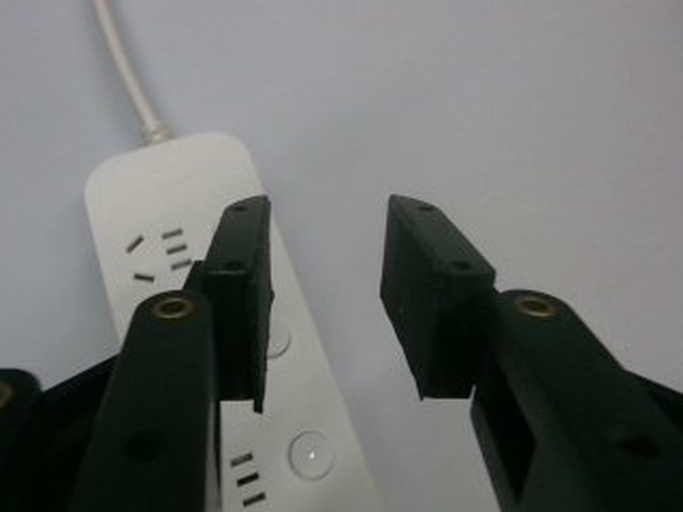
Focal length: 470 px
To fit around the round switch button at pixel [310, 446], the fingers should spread 14 mm.
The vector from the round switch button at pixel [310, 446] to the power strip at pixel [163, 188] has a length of 111 mm.
